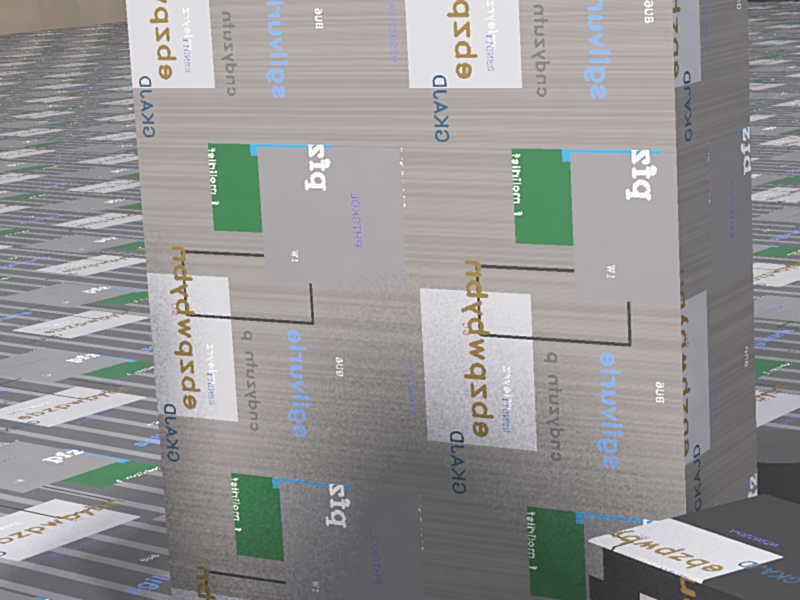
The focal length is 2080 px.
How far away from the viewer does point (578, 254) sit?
1.990 feet

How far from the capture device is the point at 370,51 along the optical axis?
0.63 meters

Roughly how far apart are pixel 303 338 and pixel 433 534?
0.07 m

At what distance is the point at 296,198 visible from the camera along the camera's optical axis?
65.3cm

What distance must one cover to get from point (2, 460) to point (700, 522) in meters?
0.50

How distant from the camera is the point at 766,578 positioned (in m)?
0.53

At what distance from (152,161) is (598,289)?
0.533 ft

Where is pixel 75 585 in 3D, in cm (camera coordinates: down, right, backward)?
(11.1, -12.6, -80.5)

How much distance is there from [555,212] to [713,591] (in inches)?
5.20

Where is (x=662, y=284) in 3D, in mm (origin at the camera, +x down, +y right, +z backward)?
(-4, 75, -595)

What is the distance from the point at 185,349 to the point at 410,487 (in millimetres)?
92

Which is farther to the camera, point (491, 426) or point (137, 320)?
point (137, 320)

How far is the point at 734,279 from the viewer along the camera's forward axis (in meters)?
0.63

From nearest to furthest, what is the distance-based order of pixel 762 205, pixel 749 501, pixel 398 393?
1. pixel 749 501
2. pixel 398 393
3. pixel 762 205

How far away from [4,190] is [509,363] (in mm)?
1425

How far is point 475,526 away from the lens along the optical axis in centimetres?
64.3

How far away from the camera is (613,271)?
1.975 feet

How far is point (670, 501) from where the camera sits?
607mm

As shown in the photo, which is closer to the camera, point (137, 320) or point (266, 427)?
point (266, 427)

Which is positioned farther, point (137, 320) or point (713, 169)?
point (137, 320)

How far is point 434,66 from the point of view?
0.62m

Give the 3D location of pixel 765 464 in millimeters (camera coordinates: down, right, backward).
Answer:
(63, 139, -791)

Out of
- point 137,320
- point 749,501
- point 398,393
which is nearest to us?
point 749,501
